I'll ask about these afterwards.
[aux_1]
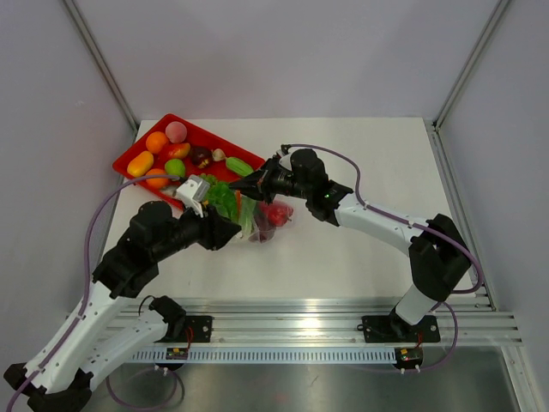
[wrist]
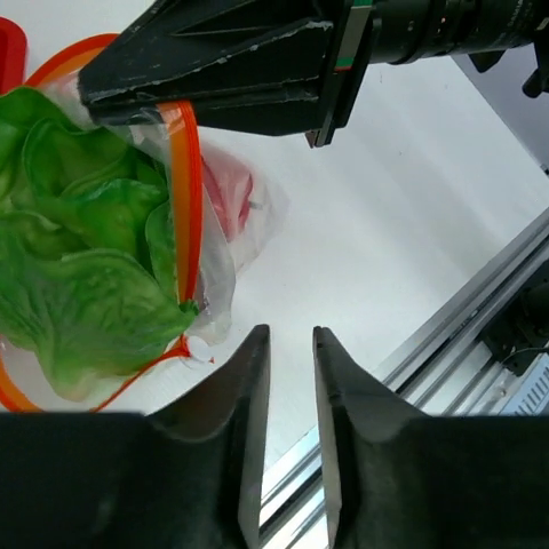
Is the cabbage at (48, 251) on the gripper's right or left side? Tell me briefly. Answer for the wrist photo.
Should be left.
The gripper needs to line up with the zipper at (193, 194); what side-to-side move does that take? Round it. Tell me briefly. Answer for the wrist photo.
4 centimetres to the left.
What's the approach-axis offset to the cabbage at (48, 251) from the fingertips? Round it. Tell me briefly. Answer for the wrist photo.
3 centimetres forward.
